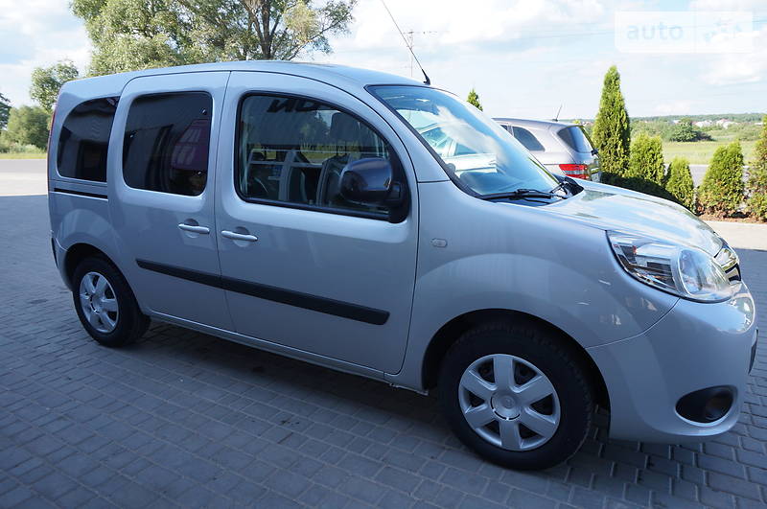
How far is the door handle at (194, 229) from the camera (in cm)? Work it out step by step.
Opposite edges: (178, 225), (210, 231)
Actual span ≈ 17.1 cm
Span in the image = √((210 − 178)² + (231 − 225)²) = 33 px
Focal length ≈ 510 px
Depth = focal length × actual span ÷ span in the image = 510 × 17.1 ÷ 33 = 264.3 cm
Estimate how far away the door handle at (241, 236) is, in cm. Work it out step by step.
Opposite edges: (220, 233), (257, 239)
Actual span ≈ 18.9 cm
Span in the image = √((257 − 220)² + (239 − 233)²) = 37 px
Depth = focal length × actual span ÷ span in the image = 510 × 18.9 ÷ 37 = 260.5 cm
